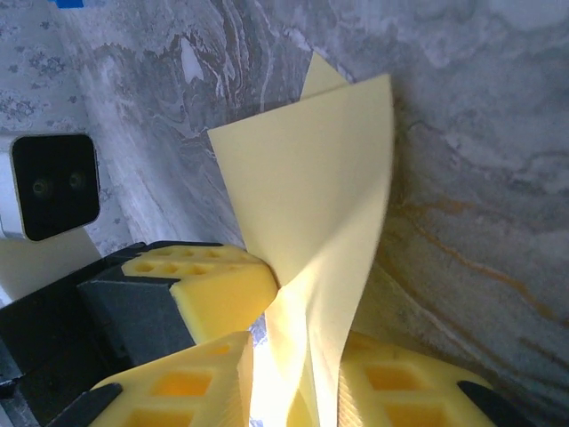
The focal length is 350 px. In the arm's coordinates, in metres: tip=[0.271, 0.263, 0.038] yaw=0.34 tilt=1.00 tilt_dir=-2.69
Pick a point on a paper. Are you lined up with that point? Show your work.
Paper: at (305, 165)
Spot straight below the gripper: (339, 317)
Offset right in the picture ≈ -0.022 m
Offset up in the picture ≈ 0.040 m
Picture right, in the arm's axes = (cos(yaw), sin(yaw)) = (cos(0.34), sin(0.34)) = (0.943, 0.333)
Picture up, in the arm's axes = (-sin(yaw), cos(yaw)) = (-0.333, 0.943)
Move = offset right × picture right + offset up × picture up = -0.022 × (0.943, 0.333) + 0.040 × (-0.333, 0.943) = (-0.034, 0.030) m
Target = tip + move = (0.271, 0.263) + (-0.034, 0.030) = (0.237, 0.293) m
Distance to move = √((-0.034)² + 0.030²) = 0.045 m
Lined up (within 0.02 m)? 0.045 ≥ 0.02, so no
